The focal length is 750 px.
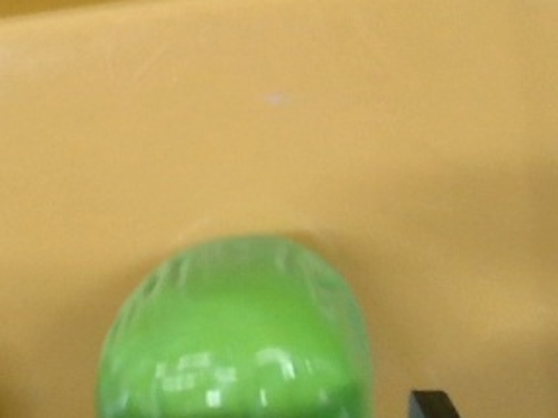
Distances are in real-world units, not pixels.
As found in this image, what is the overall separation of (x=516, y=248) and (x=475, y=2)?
0.235 feet

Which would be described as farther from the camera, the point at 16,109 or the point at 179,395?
the point at 16,109

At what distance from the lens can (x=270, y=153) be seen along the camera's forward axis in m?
0.22

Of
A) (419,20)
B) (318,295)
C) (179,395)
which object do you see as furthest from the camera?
(419,20)

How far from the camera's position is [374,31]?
0.21 m

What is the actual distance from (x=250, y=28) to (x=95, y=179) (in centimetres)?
6.3

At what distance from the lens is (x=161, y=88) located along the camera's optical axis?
0.21m

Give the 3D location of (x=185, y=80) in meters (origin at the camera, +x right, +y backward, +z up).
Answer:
(-0.027, -0.213, 0.037)

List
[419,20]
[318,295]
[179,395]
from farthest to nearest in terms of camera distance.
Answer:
[419,20] → [318,295] → [179,395]

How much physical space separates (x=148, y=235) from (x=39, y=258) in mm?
33

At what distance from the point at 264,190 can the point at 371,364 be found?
61mm

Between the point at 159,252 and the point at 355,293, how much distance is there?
5.8 centimetres

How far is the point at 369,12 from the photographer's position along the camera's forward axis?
21.1 cm

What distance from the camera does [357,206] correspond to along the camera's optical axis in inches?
8.66

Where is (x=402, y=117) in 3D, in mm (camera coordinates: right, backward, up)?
(35, -216, 27)

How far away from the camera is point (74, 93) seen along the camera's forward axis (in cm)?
21.2

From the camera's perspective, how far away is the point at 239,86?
0.21 metres

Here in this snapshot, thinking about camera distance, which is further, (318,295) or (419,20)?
(419,20)

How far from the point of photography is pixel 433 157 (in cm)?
21.8

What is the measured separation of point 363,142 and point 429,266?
41mm

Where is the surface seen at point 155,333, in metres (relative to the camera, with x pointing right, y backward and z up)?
(-0.026, -0.158, -0.026)

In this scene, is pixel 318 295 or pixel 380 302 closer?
pixel 318 295

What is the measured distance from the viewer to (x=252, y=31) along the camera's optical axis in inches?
8.30
